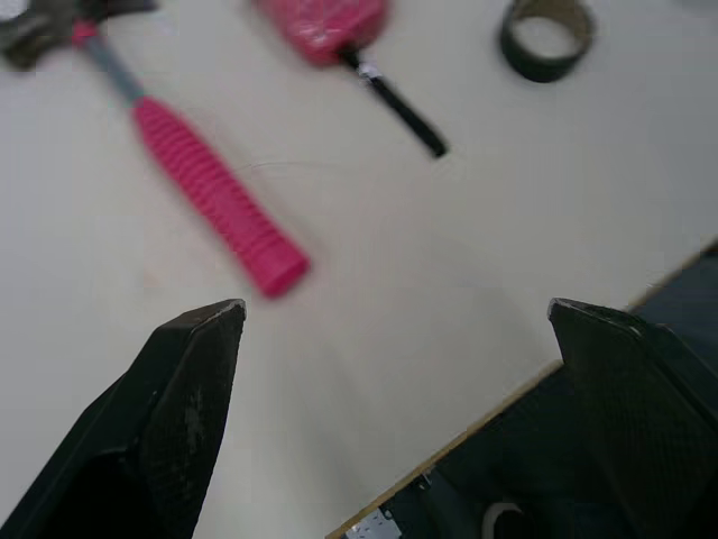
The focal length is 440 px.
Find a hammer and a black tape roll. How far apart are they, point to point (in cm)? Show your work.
Hammer: pixel (51, 25), depth: about 20.4 cm
Black tape roll: pixel (540, 67), depth: about 20.0 cm
Offset across the image: about 22.7 cm
Depth offset = 20.4 - 20.0 = 0.4 cm
Distance = sqrt(offset across the image^2 + depth offset^2) = sqrt(22.7^2 + 0.4^2) = 22.7 cm
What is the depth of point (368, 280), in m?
0.183
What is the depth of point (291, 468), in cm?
16.4
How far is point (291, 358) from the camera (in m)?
0.175
